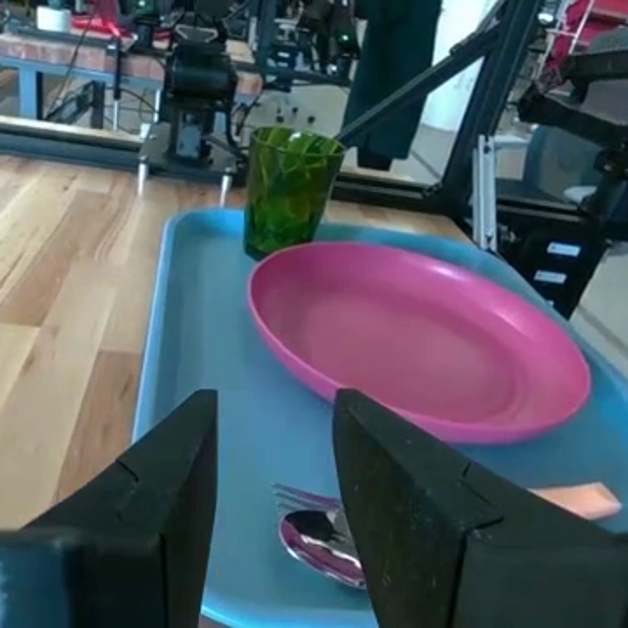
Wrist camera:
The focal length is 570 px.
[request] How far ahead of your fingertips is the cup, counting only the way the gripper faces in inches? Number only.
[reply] 16.3
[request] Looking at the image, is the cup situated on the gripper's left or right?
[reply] right
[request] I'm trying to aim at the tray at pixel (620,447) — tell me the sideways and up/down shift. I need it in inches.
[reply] 10.0 to the right; 6.1 down
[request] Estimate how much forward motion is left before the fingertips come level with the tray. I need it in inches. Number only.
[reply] 9.1
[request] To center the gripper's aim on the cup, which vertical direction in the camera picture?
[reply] up
